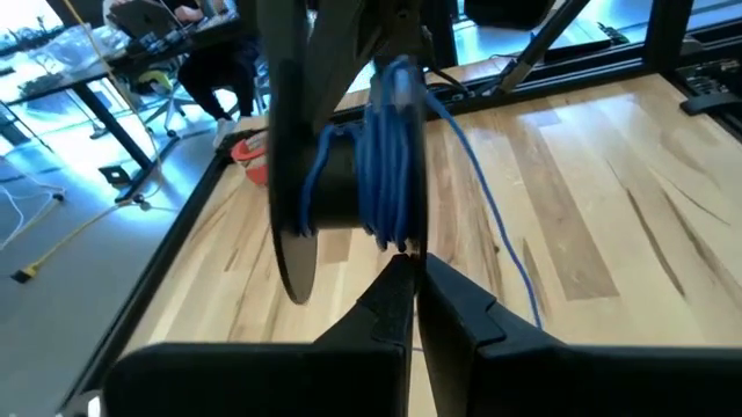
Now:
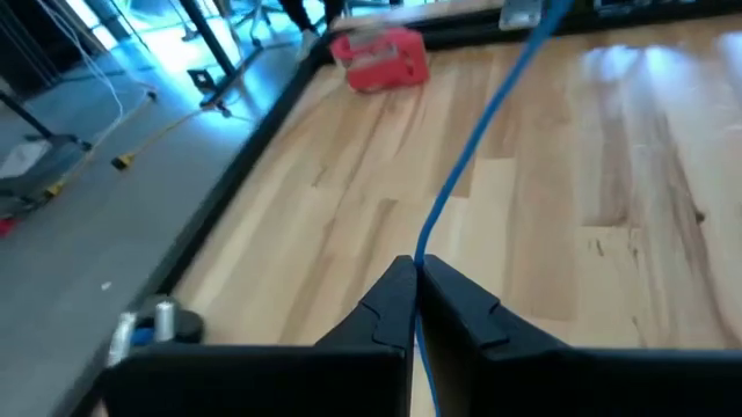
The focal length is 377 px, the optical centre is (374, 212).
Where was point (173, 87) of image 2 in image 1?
[83, 186]
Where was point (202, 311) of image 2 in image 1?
hidden
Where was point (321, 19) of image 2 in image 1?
[235, 106]
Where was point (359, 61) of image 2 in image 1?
[257, 161]
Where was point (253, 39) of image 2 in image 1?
[168, 131]
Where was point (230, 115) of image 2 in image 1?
[149, 207]
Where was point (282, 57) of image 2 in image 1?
[200, 144]
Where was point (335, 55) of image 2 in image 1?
[235, 157]
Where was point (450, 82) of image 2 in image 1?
hidden
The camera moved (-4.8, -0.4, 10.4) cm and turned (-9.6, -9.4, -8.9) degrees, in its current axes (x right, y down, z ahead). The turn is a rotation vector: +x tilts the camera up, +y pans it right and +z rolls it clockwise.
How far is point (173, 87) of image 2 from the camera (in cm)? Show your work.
In image 1: (83, 186)
Lens distortion: small
Corrected for the turn = (83, 186) rotated by (9.6, 9.4, 8.9) degrees = (175, 90)
Parallax in y = 90 - 87 = 3 px, too small to triangulate
Depth by eye ~ 329.4 cm
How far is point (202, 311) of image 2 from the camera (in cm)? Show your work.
In image 1: hidden, so can't triangulate
Depth by eye ~ 35.3 cm
